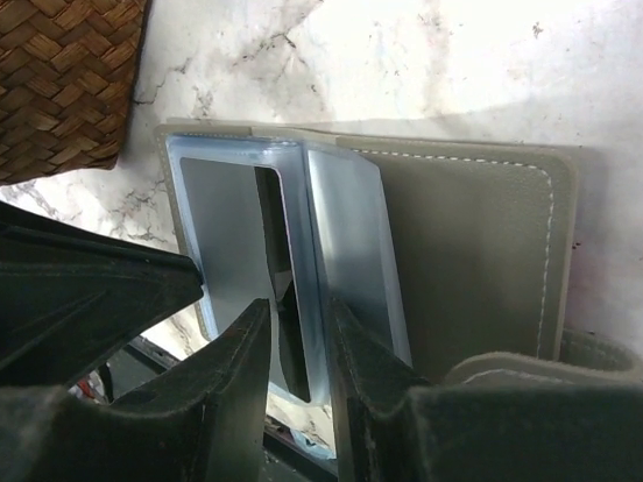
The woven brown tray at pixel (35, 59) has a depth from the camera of 159 millimetres.
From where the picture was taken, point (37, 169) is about 202 millimetres away.
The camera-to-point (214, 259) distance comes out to 175 millimetres.
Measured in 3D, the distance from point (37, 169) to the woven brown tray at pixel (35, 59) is 60 millimetres.
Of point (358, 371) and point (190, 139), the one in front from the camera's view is point (358, 371).
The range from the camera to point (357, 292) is 135 millimetres.
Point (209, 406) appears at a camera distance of 66 millimetres.
